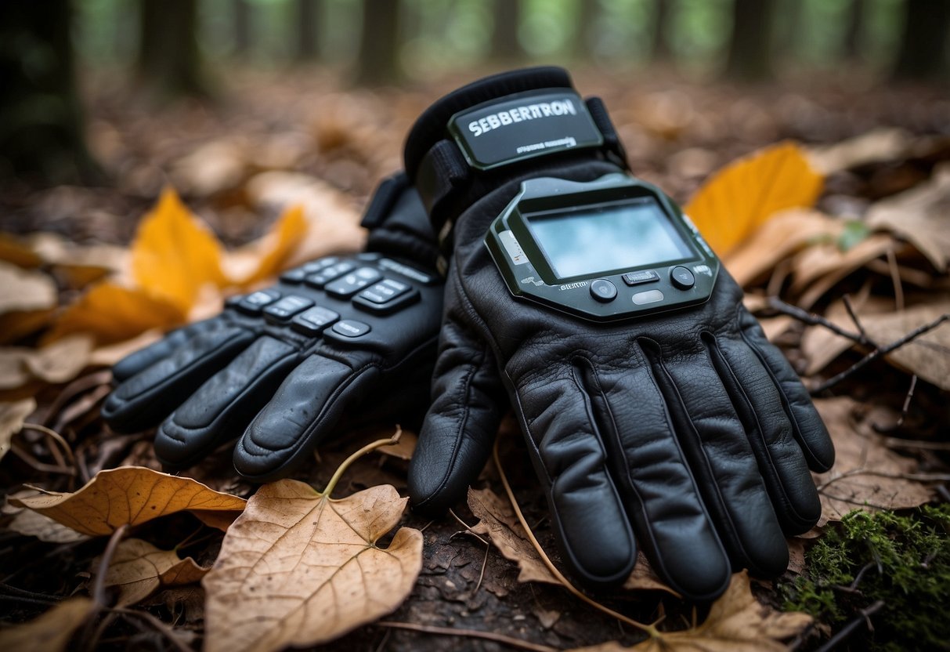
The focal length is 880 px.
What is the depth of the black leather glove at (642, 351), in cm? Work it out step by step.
Opposite edges: (595, 97), (595, 588)
Actual size: about 17.6 cm
Size in the image = 588 - 97 = 491 px
Depth = focal length * actual size / size in the image = 880 * 17.6 / 491 = 31.5 cm
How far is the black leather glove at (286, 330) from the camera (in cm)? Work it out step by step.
Opposite edges: (106, 423), (423, 206)
Actual size: about 15.8 cm
Size in the image = sqrt((423 - 106)^2 + (423 - 206)^2) = 384 px
Depth = focal length * actual size / size in the image = 880 * 15.8 / 384 = 36.2 cm
